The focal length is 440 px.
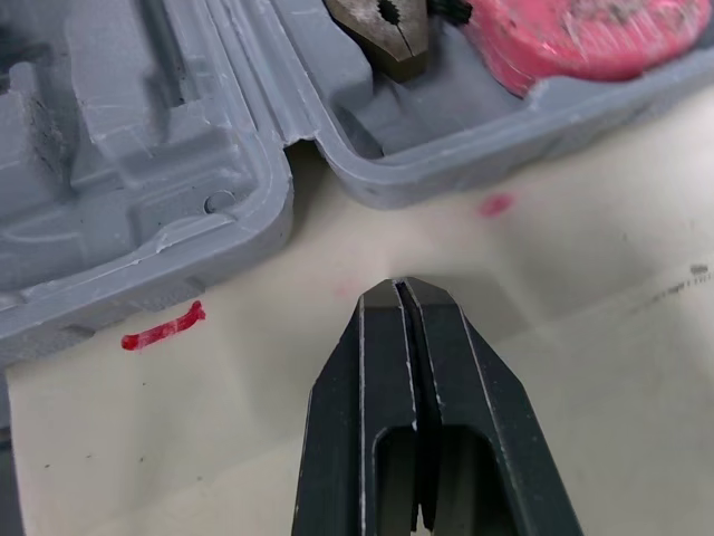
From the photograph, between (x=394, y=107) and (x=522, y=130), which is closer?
(x=522, y=130)

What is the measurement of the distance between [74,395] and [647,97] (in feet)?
0.475

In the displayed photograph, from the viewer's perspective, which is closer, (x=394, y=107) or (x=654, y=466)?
(x=654, y=466)

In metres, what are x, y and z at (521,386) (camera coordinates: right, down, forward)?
(0.024, 0.017, 0.064)

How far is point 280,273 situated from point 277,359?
0.021 meters

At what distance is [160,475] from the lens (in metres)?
0.092

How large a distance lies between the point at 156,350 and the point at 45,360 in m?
0.026

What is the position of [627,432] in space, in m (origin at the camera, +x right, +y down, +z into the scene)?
(0.058, 0.035, 0.093)

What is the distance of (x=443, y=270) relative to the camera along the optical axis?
10.5 centimetres

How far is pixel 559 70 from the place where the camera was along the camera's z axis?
0.337 ft

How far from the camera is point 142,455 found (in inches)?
3.67

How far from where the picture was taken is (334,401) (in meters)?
0.062

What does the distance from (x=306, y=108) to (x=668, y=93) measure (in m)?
0.082

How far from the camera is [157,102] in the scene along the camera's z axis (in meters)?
0.105

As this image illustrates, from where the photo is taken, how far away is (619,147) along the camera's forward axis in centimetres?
11.4

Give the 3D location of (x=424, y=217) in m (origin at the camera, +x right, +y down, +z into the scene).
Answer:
(0.017, -0.013, 0.109)

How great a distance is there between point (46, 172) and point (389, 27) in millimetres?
91

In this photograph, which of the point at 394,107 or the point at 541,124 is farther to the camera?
the point at 394,107

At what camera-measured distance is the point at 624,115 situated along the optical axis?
101mm

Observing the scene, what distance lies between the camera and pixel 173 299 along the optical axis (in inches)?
3.86

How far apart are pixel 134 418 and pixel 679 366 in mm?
122
